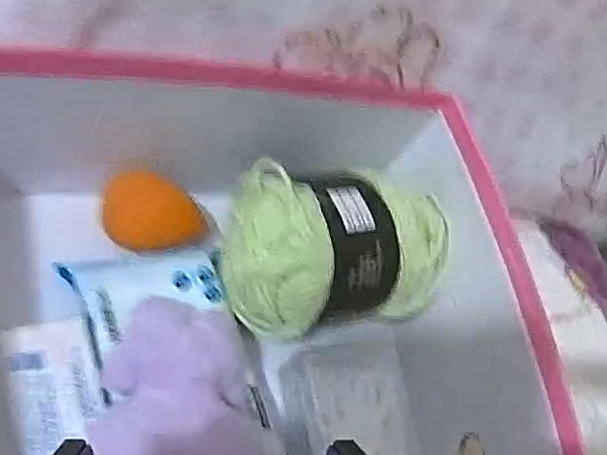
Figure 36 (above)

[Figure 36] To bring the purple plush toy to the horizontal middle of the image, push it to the right.
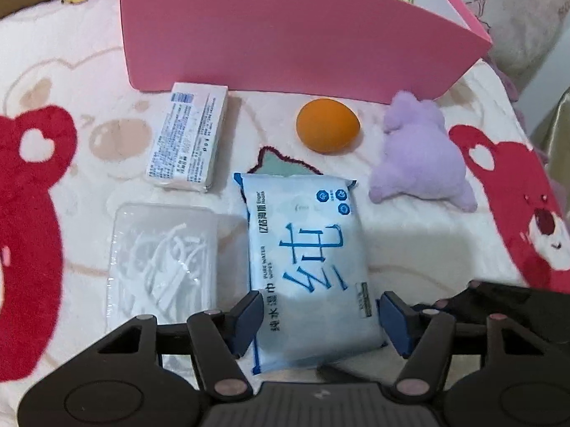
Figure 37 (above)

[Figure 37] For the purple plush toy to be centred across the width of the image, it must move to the left.
